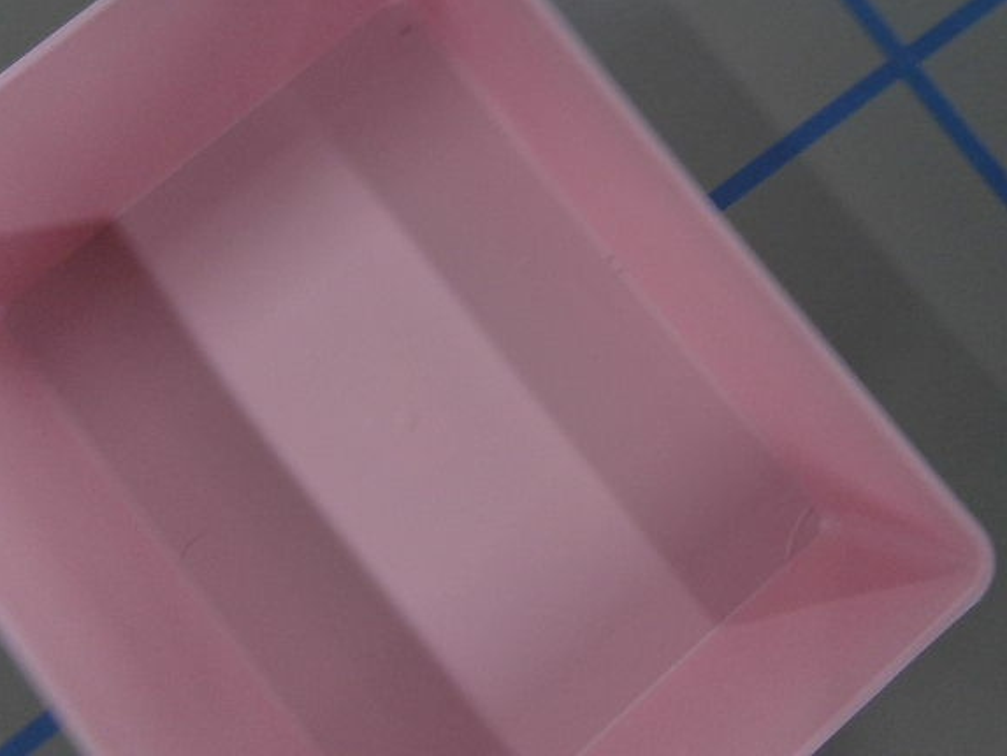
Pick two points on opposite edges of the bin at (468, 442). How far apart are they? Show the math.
Real size ≈ 25.2 cm
Edge pixels: (52, 702), (688, 181)
Size in the image = √((688 - 52)² + (702 - 181)²) = 822 px
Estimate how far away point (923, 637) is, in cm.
24.2
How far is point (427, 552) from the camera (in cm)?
34.1
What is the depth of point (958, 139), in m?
0.363
